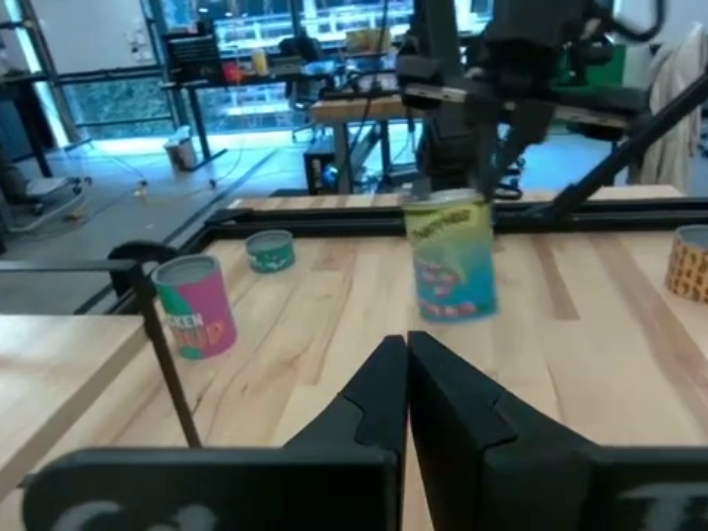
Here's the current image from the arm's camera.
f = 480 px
> In this picture, how far from the camera is the surface at (322, 36), in centimeters? A rough figure will do. Number only.
389
> Taking the surface at (353, 114) as the closer one, how much farther is the surface at (64, 47), in centimeters? A rough figure will do. Number only.
250
> How far back from the lens is the surface at (112, 174), in centimeters? A rough figure will do. Number only.
450
> At what distance from the camera does the surface at (3, 55) appear, in centimeters? A rough figure will do. Number only.
389
> does the camera sit more than 20 cm from the surface at (645, 353)
Return a boolean.
True
> distance from camera to the surface at (170, 165), in centimeters? A rough figure will do. Number only.
461
